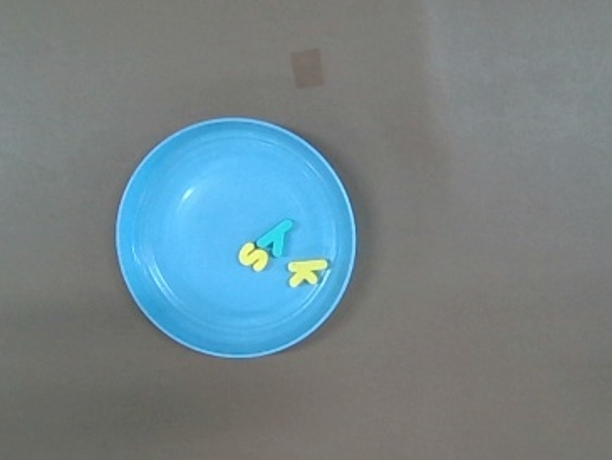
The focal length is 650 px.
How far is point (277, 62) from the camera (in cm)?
53.6
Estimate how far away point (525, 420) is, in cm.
57.1
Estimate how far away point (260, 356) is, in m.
0.558
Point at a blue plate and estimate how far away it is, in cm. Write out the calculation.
Position in the image: (222, 180)
Edge pixels: (237, 118), (237, 356)
Size in the image = 356 - 118 = 238 px
Physical size ≈ 19.7 cm
Distance from the camera = focal length × physical size / size in the image = 650 × 19.7 / 238 = 53.8 cm
